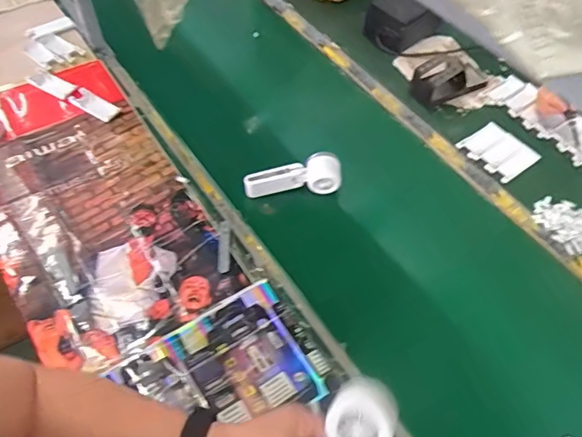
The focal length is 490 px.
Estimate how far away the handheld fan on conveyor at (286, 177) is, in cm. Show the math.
Edge pixels: (243, 178), (341, 173)
Actual span ≈ 17.5 cm
Span in pixels = √((341 - 243)² + (178 - 173)²) = 98 px
Distance from the camera = focal length × actual span / span in pixels = 490 × 17.5 / 98 = 87.5 cm
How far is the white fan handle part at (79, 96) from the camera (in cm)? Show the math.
Edge pixels: (34, 74), (116, 116)
Actual span ≈ 18.2 cm
Span in pixels = √((116 - 34)² + (116 - 74)²) = 92 px
Distance from the camera = focal length × actual span / span in pixels = 490 × 18.2 / 92 = 96.9 cm
